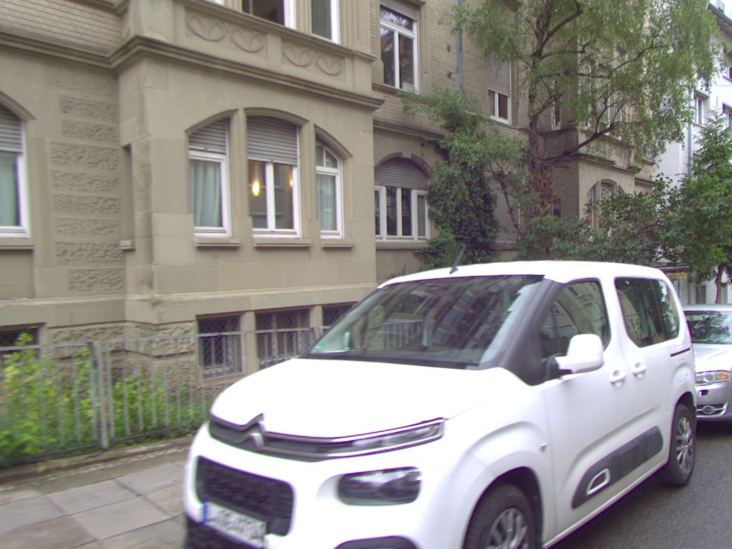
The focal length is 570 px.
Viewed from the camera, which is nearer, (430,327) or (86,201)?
(430,327)

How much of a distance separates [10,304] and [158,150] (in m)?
2.69

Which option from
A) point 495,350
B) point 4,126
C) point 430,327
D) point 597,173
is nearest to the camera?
point 430,327

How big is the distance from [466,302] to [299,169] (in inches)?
217

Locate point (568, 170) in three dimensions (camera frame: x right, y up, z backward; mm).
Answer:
(6003, 2954, -16722)

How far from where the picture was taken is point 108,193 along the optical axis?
8.52 m

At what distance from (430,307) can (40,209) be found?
593 cm

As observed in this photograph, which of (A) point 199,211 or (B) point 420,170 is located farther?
(B) point 420,170

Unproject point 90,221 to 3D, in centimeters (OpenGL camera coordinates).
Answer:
(-388, 71, -837)

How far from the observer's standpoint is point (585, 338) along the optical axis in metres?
3.02

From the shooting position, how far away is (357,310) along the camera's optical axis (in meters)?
4.12

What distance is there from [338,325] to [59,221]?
583cm

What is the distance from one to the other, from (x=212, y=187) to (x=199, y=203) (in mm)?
301

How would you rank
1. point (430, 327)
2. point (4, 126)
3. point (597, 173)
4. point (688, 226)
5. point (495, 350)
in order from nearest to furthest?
1. point (430, 327)
2. point (495, 350)
3. point (4, 126)
4. point (688, 226)
5. point (597, 173)

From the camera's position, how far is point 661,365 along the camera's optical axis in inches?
162

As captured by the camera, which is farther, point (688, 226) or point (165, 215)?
point (688, 226)

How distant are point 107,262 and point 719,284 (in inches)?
1130

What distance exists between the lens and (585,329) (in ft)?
11.0

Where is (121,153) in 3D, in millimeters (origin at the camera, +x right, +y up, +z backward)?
(-3563, 1695, -8663)

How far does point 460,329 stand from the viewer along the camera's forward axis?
5.07 m

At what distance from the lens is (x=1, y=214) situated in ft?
26.2

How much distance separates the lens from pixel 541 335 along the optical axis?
3.06 m

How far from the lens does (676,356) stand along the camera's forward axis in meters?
4.39
